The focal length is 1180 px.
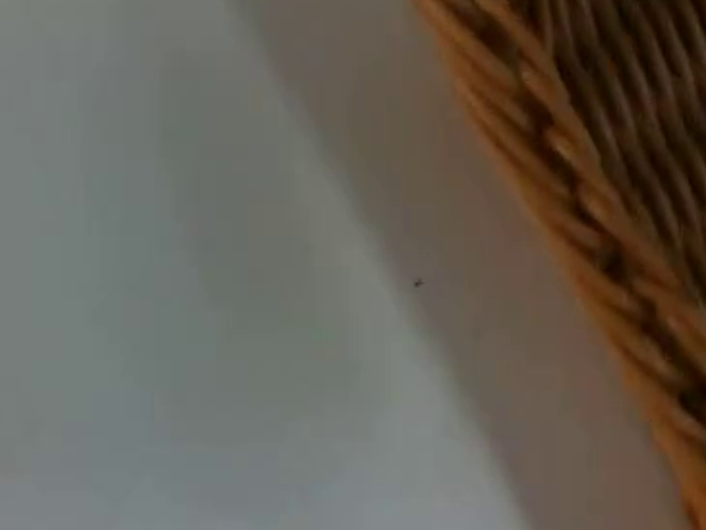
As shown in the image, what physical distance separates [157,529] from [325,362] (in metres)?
0.050

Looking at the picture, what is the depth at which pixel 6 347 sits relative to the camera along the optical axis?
0.231m

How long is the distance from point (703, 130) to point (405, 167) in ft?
0.205

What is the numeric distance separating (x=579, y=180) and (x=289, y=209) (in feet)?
0.214

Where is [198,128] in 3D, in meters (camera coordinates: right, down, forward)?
(-0.032, -0.029, 0.249)

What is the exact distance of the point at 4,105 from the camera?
238mm

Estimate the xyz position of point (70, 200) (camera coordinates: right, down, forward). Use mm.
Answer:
(-57, -13, 239)

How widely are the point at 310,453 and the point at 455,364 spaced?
0.038 m

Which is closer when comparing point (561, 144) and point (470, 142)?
point (561, 144)

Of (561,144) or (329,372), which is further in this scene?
(329,372)

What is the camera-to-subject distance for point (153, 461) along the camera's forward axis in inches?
9.34

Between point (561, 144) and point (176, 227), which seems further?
point (176, 227)

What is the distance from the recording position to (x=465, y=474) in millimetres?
257

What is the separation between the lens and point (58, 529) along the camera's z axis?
0.230 meters

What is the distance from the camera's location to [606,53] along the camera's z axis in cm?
25.8

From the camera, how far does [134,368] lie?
0.238 metres

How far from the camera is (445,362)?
25.9 centimetres

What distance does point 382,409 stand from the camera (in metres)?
0.253

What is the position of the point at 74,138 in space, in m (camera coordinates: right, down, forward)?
(-0.057, -0.026, 0.241)

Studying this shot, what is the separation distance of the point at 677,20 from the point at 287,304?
0.333ft

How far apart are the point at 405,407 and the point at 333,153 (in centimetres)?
5.7
